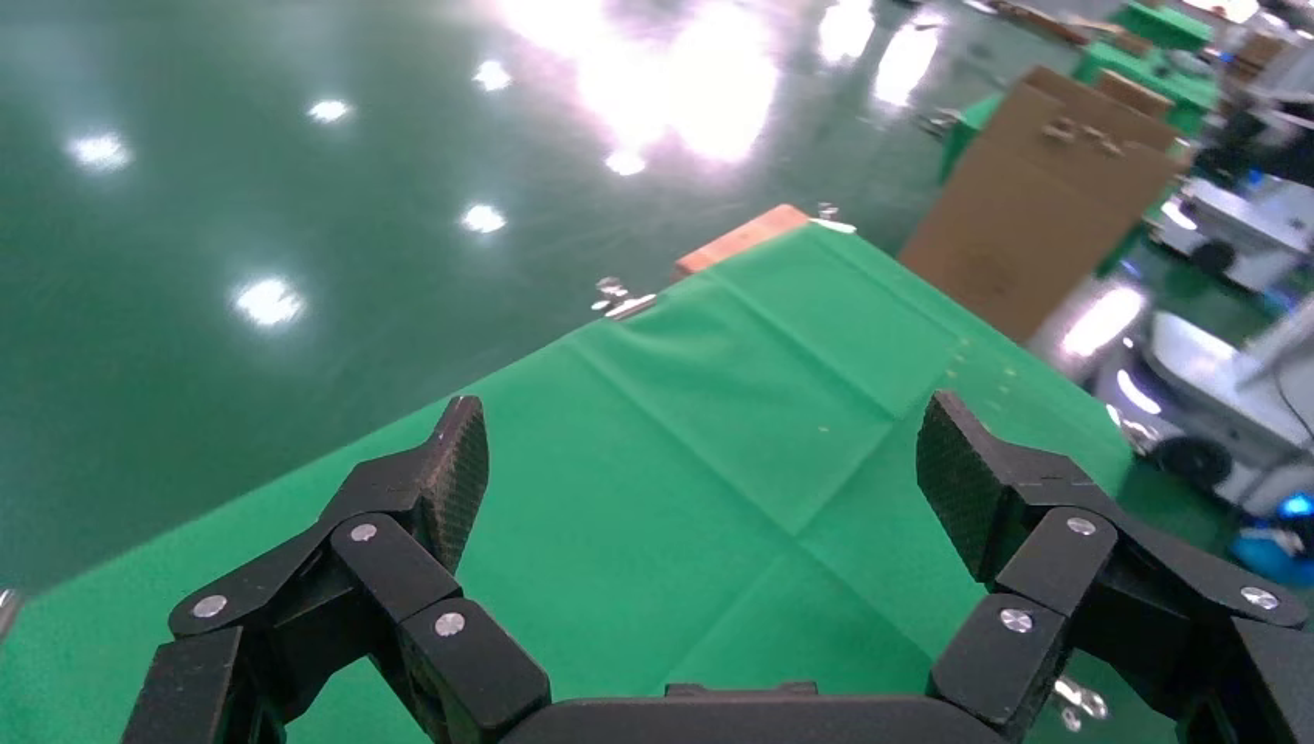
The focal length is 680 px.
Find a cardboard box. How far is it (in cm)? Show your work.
Pixel: (1065, 169)
Endpoints: (970, 148), (1113, 249)
Span in the image = √((1113 - 970)² + (249 - 148)²) = 175 px
Physical span ≈ 42.3 cm
Depth = focal length × physical span / span in the image = 680 × 42.3 / 175 = 164.4 cm
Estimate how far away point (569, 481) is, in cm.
64.4
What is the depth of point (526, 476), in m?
0.632
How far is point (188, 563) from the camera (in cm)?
49.3
